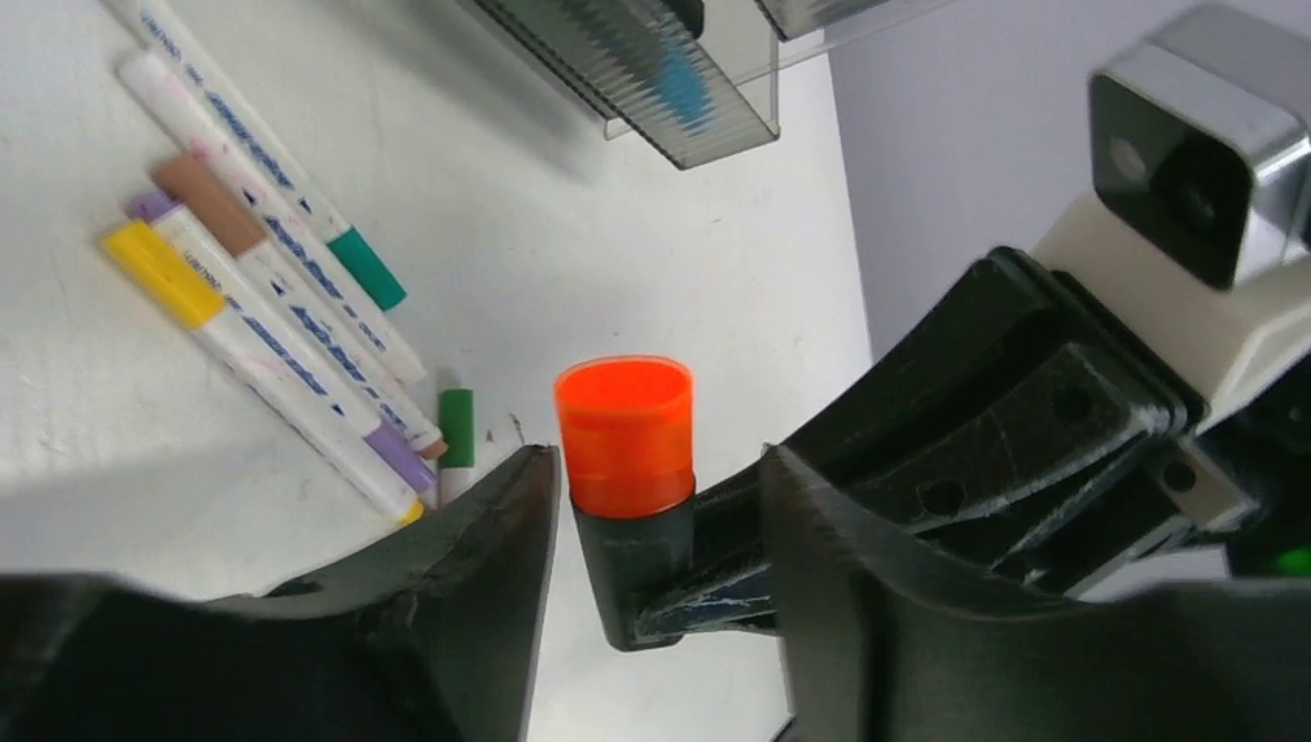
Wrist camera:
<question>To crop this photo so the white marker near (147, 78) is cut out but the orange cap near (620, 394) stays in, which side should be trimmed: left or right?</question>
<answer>left</answer>
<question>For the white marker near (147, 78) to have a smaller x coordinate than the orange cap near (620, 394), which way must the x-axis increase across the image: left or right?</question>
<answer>right</answer>
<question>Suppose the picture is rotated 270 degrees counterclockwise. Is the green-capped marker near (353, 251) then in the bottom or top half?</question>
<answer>top</answer>
